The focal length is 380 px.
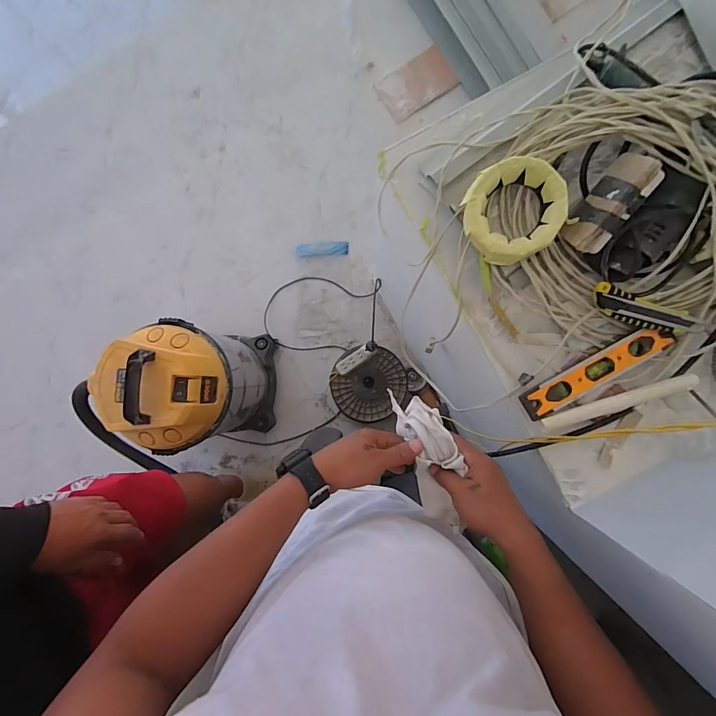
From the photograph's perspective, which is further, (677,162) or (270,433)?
(270,433)

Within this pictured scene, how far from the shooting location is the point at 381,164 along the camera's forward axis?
1.921 feet

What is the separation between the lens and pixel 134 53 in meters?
1.457

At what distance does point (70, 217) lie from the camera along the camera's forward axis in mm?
1461

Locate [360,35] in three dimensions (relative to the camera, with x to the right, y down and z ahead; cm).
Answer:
(0.9, -116.6, 139.2)

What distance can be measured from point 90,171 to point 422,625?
1.818 metres

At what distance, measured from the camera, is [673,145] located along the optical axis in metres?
0.427

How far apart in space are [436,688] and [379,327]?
3.897 ft

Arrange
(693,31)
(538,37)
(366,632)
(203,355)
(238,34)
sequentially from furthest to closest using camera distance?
(238,34) → (538,37) → (203,355) → (693,31) → (366,632)

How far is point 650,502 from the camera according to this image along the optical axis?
20.66 inches

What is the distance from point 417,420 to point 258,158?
4.318 feet

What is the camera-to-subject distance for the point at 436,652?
0.279 meters

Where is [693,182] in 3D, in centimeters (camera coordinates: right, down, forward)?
(38.6, -20.2, 44.4)

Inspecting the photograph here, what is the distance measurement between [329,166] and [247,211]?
0.345 metres

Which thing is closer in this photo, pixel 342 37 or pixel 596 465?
pixel 596 465

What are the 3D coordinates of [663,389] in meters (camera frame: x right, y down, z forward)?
(0.406, 0.041, 0.513)

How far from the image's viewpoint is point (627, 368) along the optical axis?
526 mm

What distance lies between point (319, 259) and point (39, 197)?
1118 mm

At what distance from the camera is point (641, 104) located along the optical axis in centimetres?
43.3

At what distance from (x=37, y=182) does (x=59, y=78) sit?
41.4 cm

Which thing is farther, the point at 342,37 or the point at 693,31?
the point at 342,37

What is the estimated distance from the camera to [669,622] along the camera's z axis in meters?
0.412

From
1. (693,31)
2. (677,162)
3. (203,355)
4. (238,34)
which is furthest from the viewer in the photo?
(238,34)
